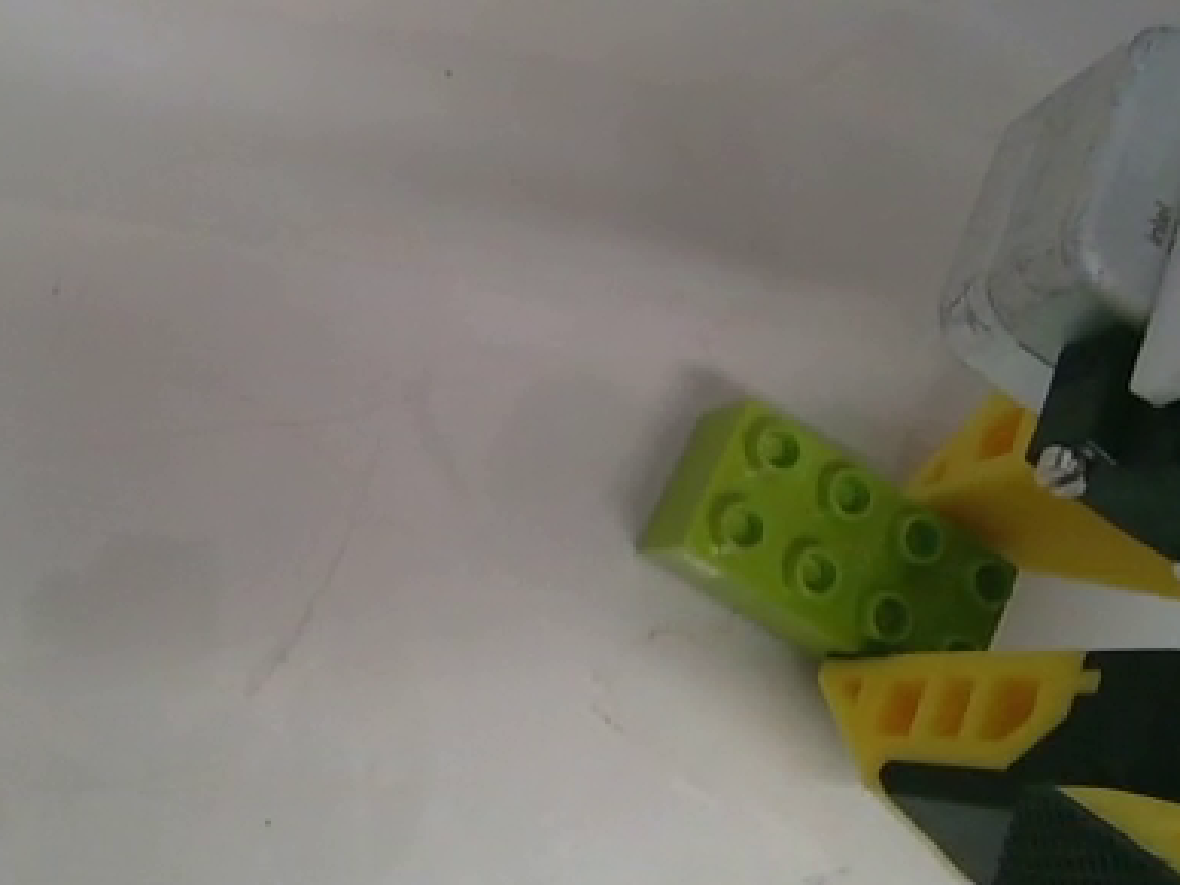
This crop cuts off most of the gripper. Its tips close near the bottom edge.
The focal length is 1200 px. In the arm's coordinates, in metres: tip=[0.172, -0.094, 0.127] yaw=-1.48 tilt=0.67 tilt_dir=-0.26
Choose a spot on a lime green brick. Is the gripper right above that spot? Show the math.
Lime green brick: at (770, 515)
Going straight down, the gripper lands at: (271, 729)
Error right in the picture ≈ 0.085 m
Error up in the picture ≈ 0.035 m
Picture right, in the arm's axes = (cos(yaw), sin(yaw)) = (cos(-1.48), sin(-1.48)) = (0.091, -0.996)
Picture up, in the arm's axes = (-sin(yaw), cos(yaw)) = (0.996, 0.091)
Move = error right × picture right + error up × picture up = 0.085 × (0.091, -0.996) + 0.035 × (0.996, 0.091) = (0.043, -0.081) m
New position = tip + move = (0.172, -0.094) + (0.043, -0.081) = (0.215, -0.175) m
Distance to move = √(0.043² + (-0.081)²) = 0.092 m
Lined up (within 0.02 m)? 0.092 ≥ 0.02, so no
